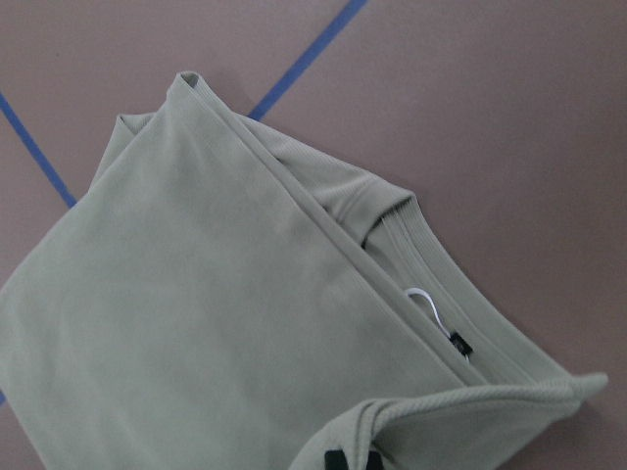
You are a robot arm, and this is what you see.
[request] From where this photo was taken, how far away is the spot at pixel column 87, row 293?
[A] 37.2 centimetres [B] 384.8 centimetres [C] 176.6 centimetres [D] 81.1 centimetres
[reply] A
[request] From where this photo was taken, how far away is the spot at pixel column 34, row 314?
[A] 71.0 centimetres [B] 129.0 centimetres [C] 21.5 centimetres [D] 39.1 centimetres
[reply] D
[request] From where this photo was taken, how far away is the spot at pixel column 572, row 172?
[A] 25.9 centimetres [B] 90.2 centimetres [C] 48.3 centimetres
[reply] A
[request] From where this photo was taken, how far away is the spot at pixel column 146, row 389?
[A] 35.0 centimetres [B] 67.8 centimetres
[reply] A
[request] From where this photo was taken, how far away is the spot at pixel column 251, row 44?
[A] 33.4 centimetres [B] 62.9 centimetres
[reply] A
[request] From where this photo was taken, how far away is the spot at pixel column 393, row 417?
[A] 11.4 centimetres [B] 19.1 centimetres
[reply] B
